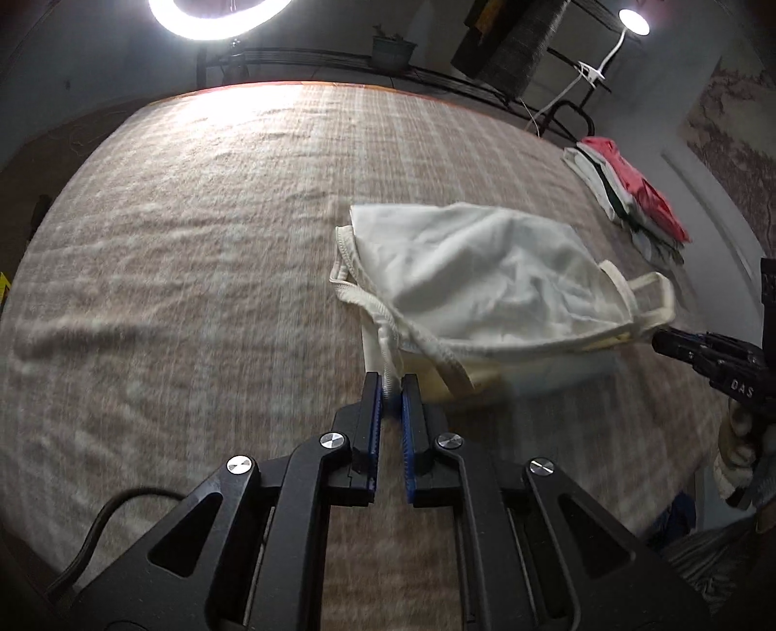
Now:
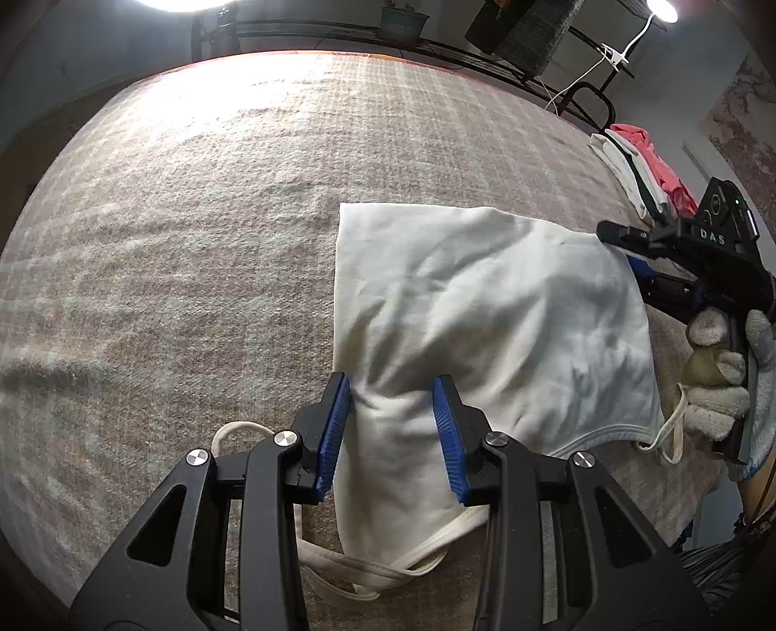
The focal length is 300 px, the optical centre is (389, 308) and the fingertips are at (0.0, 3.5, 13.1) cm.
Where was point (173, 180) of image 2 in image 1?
[210, 187]
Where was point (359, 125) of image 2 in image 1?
[360, 149]
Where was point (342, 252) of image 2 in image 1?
[355, 235]
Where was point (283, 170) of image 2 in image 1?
[303, 183]
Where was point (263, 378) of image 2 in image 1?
[294, 327]
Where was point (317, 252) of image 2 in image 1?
[333, 241]
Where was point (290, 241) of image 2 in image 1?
[312, 233]
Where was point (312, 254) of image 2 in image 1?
[329, 242]
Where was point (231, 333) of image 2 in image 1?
[269, 296]
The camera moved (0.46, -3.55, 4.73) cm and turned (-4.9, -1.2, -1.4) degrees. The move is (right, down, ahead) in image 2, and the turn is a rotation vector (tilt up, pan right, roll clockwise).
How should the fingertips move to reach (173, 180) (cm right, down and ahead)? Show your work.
Same point in image 1: (210, 187)
Lens distortion: too large to triangulate
Depth by eye ≈ 15.7 cm
Right of the camera ≈ -15.3 cm
Down from the camera ≈ -9.0 cm
Offset = (right, down, depth) − fingertips = (-15.3, -9.0, 15.7) − (0.0, 3.5, 13.1) = (-15.3, -12.5, 2.6) cm
Between the fingers? no
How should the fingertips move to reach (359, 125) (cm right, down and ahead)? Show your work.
Same point in image 1: (360, 149)
Lens distortion: too large to triangulate
Depth by eye ≈ 21.8 cm
Right of the camera ≈ -2.5 cm
Down from the camera ≈ -15.3 cm
Offset = (right, down, depth) − fingertips = (-2.5, -15.3, 21.8) − (0.0, 3.5, 13.1) = (-2.5, -18.8, 8.7) cm
Between the fingers? no
